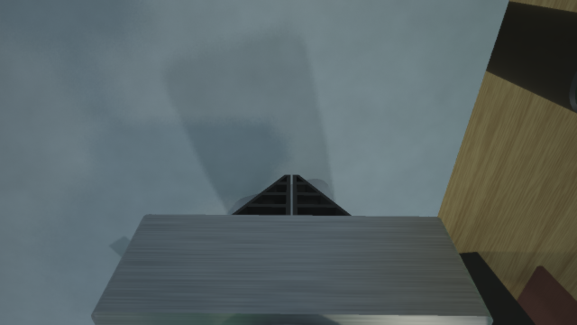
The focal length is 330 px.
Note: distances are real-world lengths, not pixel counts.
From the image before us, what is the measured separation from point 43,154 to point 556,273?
2.710 m

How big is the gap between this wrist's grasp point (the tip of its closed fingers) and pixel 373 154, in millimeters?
193

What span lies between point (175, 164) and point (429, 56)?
0.263 meters

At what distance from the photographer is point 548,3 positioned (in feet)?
3.894

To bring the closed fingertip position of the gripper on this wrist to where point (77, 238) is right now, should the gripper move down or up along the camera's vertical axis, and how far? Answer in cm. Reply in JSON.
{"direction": "down", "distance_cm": 7.0}

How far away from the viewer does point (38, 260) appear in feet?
1.222

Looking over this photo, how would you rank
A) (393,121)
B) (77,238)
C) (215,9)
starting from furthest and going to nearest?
(77,238), (393,121), (215,9)

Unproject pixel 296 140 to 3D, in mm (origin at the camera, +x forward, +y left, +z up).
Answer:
(333, -8, 22)

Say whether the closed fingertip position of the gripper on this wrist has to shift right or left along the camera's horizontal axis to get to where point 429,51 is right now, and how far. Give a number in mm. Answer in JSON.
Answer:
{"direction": "right", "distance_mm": 127}

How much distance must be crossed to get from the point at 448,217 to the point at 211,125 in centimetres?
167.7

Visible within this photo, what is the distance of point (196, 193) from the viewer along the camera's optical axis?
0.352 metres

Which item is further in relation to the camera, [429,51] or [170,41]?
[429,51]

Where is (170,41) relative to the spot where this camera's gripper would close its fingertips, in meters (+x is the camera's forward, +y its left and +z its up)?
(0.087, 0.098, 0.111)

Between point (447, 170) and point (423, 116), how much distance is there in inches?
3.20

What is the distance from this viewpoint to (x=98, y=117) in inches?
11.64

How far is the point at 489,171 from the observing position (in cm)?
157.3

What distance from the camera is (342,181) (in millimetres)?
367

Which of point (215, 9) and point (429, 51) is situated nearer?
point (215, 9)

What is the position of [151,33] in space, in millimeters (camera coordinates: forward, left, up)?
(265, 109, 103)

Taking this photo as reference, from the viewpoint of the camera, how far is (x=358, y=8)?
0.275m

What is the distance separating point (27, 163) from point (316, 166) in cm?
27.8

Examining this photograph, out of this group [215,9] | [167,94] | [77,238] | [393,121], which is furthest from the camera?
[77,238]

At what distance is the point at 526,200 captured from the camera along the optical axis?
1.707 metres

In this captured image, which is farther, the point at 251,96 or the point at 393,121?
the point at 393,121

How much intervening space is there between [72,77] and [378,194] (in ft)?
1.055

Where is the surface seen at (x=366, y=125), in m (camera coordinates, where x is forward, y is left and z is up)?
(0.333, -0.078, 0.038)

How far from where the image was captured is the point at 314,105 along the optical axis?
31.5 cm
